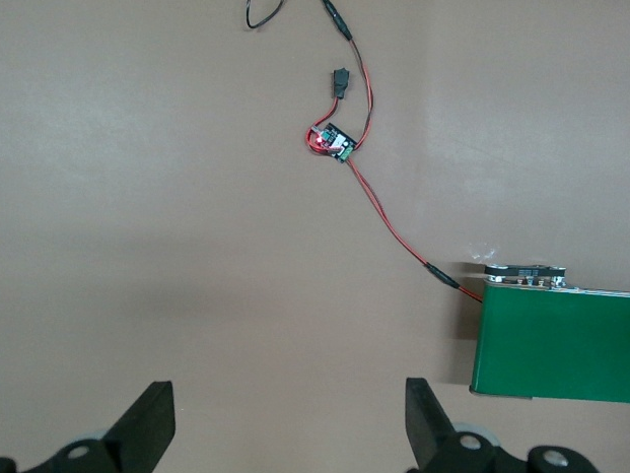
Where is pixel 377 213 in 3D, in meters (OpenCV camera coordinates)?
(0.091, -0.033, 0.568)

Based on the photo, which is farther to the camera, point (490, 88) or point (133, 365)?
point (133, 365)

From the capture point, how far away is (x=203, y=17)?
536mm

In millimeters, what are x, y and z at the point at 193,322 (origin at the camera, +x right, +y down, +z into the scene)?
(-181, 128, 585)

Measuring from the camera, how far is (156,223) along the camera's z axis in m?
0.569

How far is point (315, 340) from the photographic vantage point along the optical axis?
58.8 centimetres

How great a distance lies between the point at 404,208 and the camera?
0.567 meters

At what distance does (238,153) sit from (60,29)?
0.293 meters

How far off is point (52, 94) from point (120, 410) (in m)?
0.473

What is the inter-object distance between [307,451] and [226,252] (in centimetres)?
33.5

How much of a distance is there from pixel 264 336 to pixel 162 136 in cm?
32.4

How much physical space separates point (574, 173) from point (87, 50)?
0.708m

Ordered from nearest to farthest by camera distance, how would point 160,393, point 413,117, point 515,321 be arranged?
point 160,393 < point 515,321 < point 413,117

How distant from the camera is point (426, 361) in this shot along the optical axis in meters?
0.593

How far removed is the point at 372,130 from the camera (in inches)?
21.85

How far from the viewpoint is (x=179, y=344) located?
589 mm

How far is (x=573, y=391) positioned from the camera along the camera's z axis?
20.58 inches

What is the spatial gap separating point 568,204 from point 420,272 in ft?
0.776

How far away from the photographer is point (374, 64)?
0.544m

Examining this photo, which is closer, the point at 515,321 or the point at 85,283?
the point at 515,321

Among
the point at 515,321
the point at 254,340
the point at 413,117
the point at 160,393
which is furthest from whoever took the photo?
the point at 254,340

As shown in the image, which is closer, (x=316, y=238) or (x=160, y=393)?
(x=160, y=393)

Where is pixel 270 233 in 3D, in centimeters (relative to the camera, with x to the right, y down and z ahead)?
(-6.5, -0.4, 57.1)
